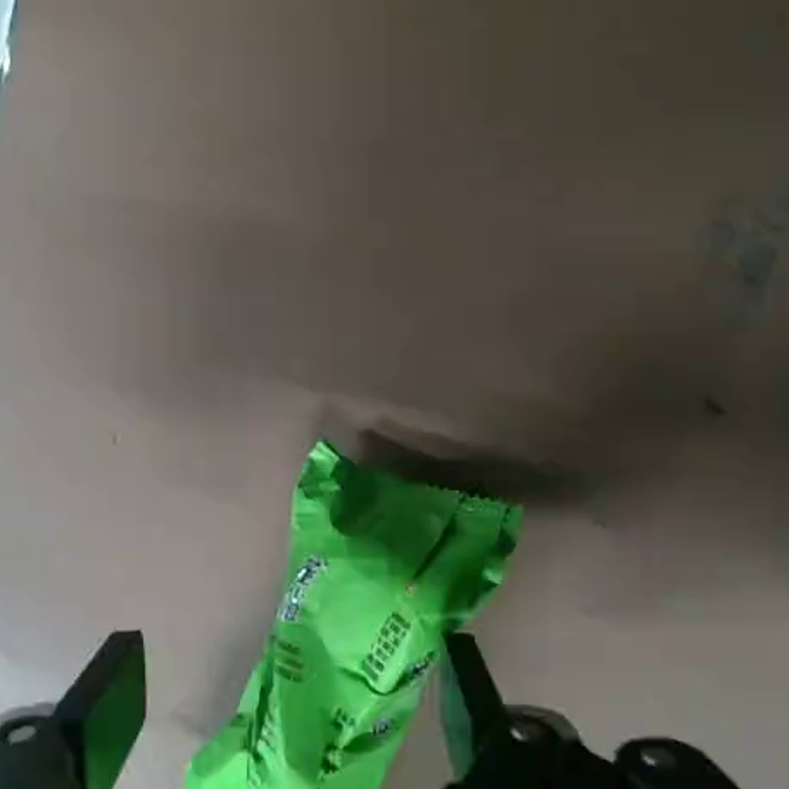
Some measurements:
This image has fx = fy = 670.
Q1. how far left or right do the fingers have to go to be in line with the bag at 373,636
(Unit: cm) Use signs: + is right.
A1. 1.8

